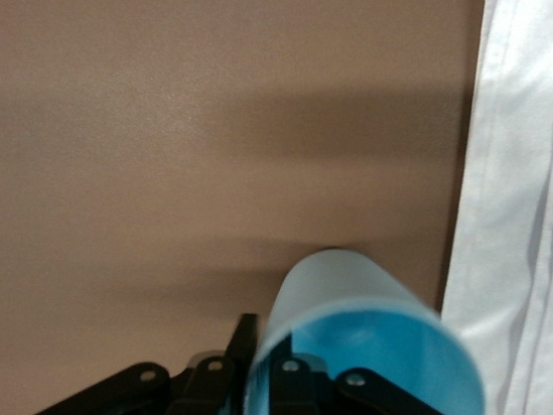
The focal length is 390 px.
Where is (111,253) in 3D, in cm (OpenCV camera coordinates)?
(-8.4, 2.4, 19.9)

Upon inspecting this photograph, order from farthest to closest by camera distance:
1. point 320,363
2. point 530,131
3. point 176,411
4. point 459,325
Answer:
point 459,325
point 530,131
point 320,363
point 176,411

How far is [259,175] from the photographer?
188 mm

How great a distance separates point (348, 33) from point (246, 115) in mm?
60

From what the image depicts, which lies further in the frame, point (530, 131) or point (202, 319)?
point (202, 319)

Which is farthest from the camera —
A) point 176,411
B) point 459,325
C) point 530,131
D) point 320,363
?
point 459,325

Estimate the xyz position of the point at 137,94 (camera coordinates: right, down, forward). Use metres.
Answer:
(-0.065, -0.053, 0.181)

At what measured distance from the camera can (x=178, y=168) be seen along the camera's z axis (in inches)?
7.41

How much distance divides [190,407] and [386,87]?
0.151 meters

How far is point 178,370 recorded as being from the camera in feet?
0.700

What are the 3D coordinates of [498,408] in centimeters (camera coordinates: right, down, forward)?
(12.3, 11.1, 20.9)

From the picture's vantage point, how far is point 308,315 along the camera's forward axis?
0.135m

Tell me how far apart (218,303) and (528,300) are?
0.161 metres

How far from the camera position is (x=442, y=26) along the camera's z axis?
169 mm

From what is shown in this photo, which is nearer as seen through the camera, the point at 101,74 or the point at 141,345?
the point at 101,74

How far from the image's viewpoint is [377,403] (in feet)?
0.326

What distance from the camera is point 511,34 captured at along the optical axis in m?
0.166

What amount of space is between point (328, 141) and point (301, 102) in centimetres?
2.2

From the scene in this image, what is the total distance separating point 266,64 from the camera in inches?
6.93

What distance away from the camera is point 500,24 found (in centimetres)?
16.5

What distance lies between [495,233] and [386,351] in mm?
80

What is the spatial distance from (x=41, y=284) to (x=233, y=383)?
14.4cm
